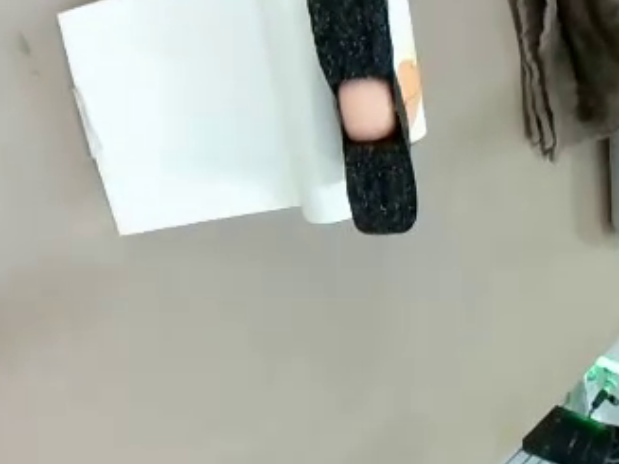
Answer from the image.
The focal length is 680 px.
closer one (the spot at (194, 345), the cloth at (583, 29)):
the spot at (194, 345)
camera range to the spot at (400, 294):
436 millimeters
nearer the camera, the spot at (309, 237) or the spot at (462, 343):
the spot at (309, 237)
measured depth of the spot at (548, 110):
488 millimeters
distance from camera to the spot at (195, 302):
337 millimeters
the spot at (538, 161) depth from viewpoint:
515 millimeters
